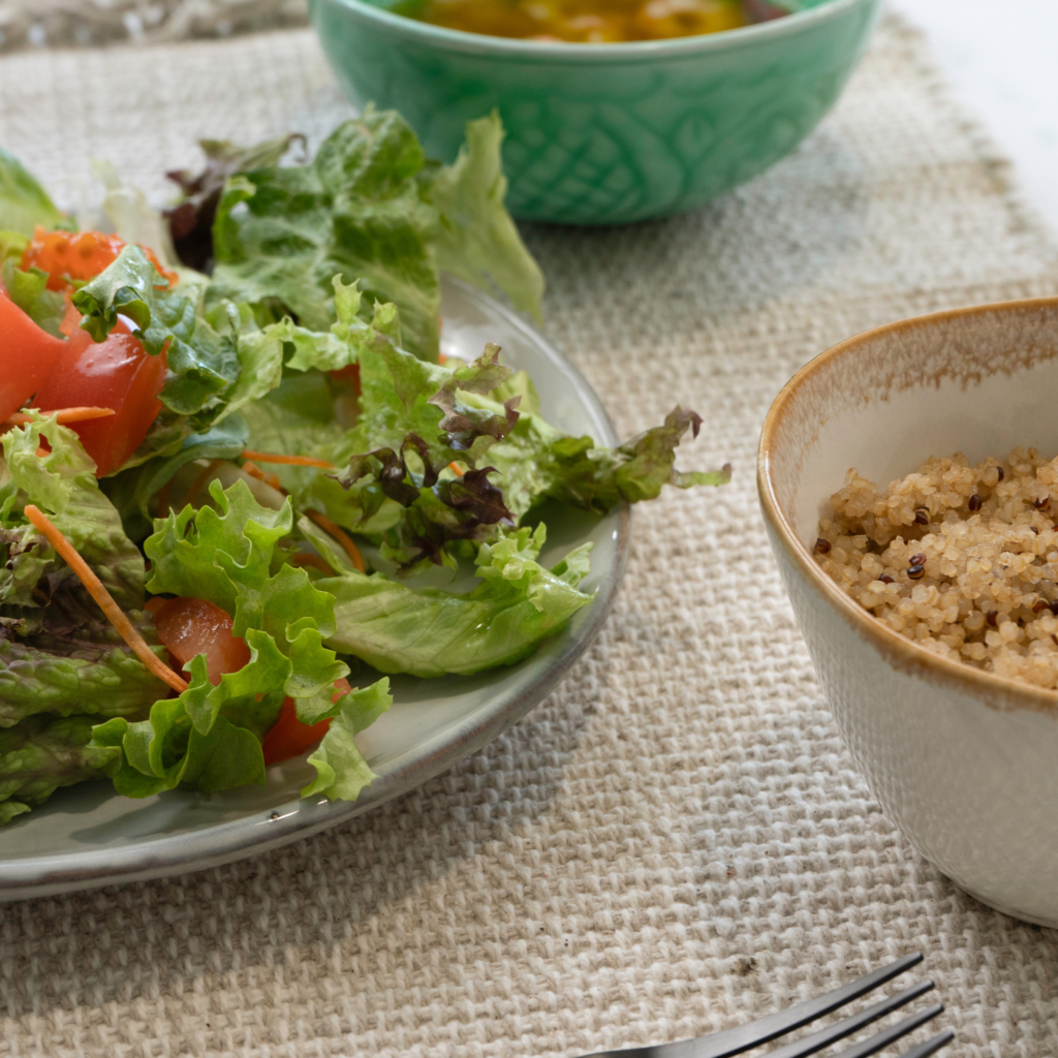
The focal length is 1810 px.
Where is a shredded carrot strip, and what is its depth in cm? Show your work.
Pixel: (103, 599)
Endpoints: (28, 505), (180, 692)
Span in the image = sqrt((180 - 28)**2 + (692 - 505)**2) = 241 px
Physical span ~ 4.3 cm
Distance = focal length * physical span / span in the image = 1810 * 4.3 / 241 = 32.3 cm
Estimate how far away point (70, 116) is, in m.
0.550
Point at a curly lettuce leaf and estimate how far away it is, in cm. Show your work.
Pixel: (270, 633)
Endpoints: (205, 790), (251, 492)
Span in the image = sqrt((251 - 205)**2 + (790 - 492)**2) = 302 px
Physical span ~ 5.3 cm
Distance = focal length * physical span / span in the image = 1810 * 5.3 / 302 = 31.8 cm
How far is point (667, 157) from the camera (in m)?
0.456
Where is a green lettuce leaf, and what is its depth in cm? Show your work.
Pixel: (371, 227)
Endpoints: (213, 237), (511, 221)
Span in the image = sqrt((511 - 213)**2 + (237 - 221)**2) = 298 px
Physical span ~ 6.8 cm
Distance = focal length * physical span / span in the image = 1810 * 6.8 / 298 = 41.3 cm
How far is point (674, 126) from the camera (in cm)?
44.7
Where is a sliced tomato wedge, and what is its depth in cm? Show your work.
Pixel: (79, 256)
Endpoints: (23, 253), (176, 273)
Span in the image = sqrt((176 - 23)**2 + (273 - 253)**2) = 154 px
Physical span ~ 3.2 cm
Distance = focal length * physical span / span in the image = 1810 * 3.2 / 154 = 37.6 cm
